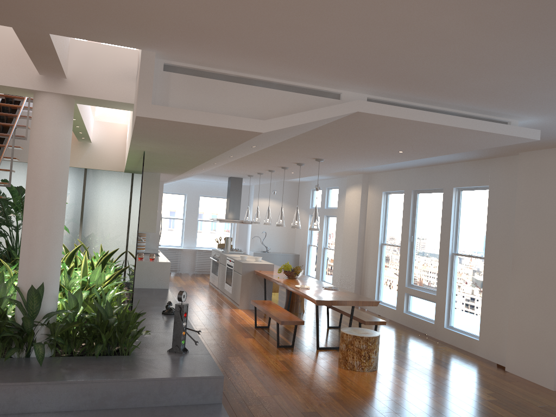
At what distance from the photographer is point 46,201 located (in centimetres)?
403

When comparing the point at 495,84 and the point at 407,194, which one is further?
the point at 407,194

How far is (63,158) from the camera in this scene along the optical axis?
13.5 feet

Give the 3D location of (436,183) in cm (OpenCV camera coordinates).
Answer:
(254, -40, 771)

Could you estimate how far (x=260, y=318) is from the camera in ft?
26.1

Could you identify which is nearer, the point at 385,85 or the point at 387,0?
the point at 387,0

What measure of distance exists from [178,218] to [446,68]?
10.8m

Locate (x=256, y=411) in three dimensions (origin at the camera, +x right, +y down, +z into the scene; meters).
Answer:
(-0.18, 1.74, 4.13)

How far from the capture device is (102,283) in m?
5.43

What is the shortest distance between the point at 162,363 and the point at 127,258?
3893 mm

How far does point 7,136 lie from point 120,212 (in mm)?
2379

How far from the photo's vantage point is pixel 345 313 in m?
6.99

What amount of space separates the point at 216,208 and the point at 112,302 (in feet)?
28.6

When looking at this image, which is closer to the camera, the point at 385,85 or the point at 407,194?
the point at 385,85

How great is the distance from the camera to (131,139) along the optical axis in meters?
4.29

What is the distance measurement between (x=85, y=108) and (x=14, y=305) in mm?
2894

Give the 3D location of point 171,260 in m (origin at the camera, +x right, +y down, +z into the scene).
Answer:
(-2.84, 1.40, 12.89)

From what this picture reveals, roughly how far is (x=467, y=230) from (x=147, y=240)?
6.43m

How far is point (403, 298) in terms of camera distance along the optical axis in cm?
834

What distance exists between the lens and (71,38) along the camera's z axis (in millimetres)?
4071

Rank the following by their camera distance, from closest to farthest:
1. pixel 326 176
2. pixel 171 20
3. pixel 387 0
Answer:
pixel 387 0 < pixel 171 20 < pixel 326 176

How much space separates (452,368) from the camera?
5848 millimetres

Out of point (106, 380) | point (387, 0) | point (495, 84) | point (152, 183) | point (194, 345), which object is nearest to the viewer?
point (387, 0)
